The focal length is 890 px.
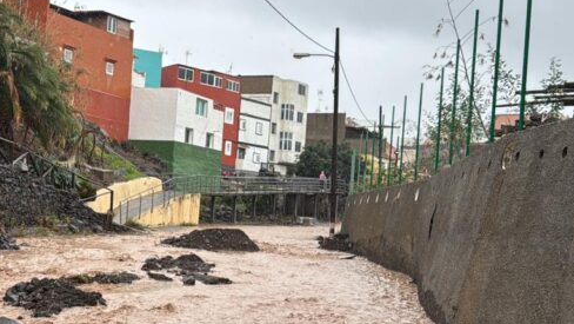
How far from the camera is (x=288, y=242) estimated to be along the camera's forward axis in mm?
34130

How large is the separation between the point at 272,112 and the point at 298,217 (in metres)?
19.4

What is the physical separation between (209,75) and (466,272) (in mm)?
57108

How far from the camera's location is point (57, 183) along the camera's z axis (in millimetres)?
28779

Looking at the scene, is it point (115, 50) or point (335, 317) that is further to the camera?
point (115, 50)

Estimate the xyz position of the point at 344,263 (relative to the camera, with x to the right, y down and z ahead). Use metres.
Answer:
(1.54, 2.79, 24.73)

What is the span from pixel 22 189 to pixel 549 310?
2078 cm

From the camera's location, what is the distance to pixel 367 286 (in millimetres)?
18125

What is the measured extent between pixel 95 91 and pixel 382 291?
114 feet

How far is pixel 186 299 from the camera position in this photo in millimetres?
14136

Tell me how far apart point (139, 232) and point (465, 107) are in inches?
582

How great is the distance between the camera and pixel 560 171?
915 cm

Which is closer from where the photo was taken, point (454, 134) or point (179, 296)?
point (179, 296)

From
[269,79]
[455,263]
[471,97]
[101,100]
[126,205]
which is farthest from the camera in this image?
[269,79]

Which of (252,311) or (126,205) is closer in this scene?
(252,311)

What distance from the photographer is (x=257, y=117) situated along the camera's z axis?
7288 centimetres

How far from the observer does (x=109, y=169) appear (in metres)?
35.6

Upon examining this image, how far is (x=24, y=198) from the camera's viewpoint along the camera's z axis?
1032 inches

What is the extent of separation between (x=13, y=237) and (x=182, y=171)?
29.2m

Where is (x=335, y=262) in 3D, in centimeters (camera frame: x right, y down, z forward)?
(133, 279, 2499)

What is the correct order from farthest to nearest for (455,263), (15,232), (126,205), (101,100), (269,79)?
(269,79) → (101,100) → (126,205) → (15,232) → (455,263)

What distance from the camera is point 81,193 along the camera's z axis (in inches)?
1225

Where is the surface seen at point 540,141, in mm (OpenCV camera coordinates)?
(2723, -209, 10102)
